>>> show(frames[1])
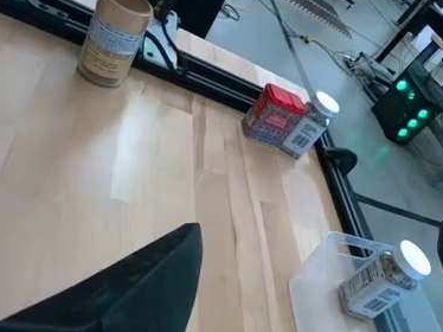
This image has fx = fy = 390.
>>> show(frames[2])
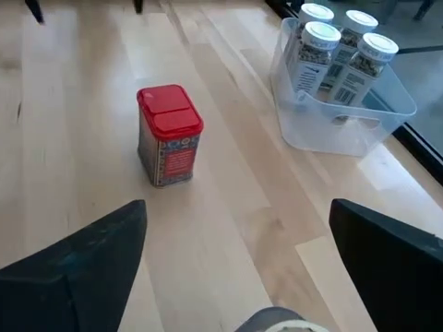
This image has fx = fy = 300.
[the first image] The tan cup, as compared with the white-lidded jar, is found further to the left in the image.
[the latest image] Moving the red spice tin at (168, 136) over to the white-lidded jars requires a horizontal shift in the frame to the right.
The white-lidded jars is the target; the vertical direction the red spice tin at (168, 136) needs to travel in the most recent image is up.
